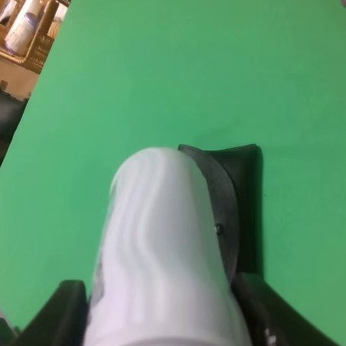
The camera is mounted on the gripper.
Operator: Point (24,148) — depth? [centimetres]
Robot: Around 69.8 centimetres.
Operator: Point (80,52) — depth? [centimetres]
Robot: Around 67.2 centimetres.
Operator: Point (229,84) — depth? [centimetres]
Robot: Around 46.6 centimetres.
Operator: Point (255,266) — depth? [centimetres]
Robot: Around 38.7 centimetres.
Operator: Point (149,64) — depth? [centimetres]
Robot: Around 55.8 centimetres.
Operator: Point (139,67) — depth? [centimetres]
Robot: Around 57.1 centimetres.
